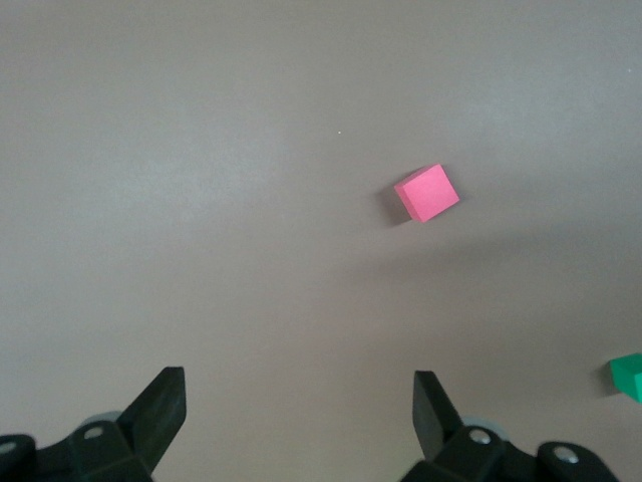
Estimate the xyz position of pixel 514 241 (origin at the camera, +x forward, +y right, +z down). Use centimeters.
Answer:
(60.4, 29.7, -0.6)

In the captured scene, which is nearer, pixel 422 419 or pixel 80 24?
pixel 422 419

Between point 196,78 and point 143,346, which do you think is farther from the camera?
point 143,346

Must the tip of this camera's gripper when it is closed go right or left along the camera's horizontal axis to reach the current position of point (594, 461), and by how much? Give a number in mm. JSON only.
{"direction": "right", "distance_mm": 77}

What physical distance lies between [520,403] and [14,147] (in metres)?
0.893

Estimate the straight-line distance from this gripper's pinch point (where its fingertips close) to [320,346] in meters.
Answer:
0.475

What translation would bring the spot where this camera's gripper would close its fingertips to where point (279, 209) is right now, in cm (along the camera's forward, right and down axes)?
(43.0, -5.8, -11.7)

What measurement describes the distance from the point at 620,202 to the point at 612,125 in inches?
4.66

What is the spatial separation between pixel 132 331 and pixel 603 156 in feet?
2.569

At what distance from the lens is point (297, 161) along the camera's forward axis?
58.3 cm

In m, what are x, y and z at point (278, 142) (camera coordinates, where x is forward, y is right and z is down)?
(0.579, -0.068, -0.154)

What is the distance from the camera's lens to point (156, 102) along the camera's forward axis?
569 mm

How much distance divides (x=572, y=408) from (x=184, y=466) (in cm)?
66.5

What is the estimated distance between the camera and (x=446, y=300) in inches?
24.32

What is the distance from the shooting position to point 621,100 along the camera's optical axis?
57.4 centimetres

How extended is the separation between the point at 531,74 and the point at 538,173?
144 millimetres

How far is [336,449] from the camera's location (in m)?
0.656

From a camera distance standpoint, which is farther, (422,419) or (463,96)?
(463,96)

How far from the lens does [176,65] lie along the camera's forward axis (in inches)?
22.09

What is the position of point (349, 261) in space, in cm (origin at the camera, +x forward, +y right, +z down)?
(60.7, 4.0, 2.5)

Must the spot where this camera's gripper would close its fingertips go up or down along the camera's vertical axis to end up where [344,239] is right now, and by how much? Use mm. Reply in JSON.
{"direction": "up", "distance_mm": 71}

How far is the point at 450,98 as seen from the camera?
22.51 inches

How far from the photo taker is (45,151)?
577mm

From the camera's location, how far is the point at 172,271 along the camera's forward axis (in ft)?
1.991

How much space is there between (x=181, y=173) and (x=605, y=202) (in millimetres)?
653
